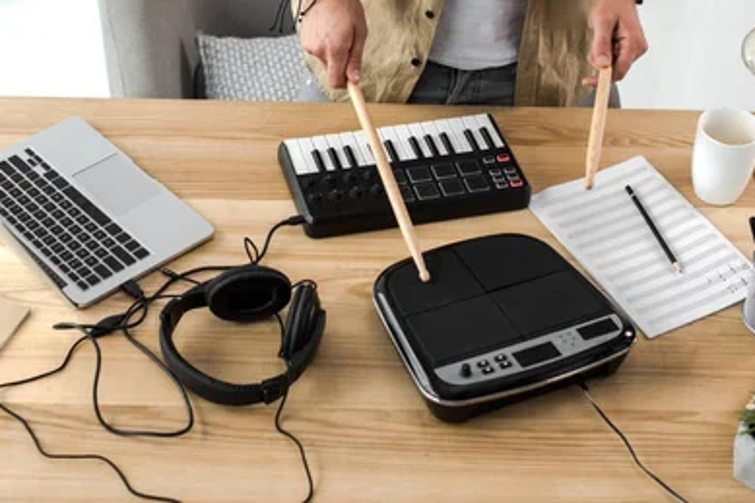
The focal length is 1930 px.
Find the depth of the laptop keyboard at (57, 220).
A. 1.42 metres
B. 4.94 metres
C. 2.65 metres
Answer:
C
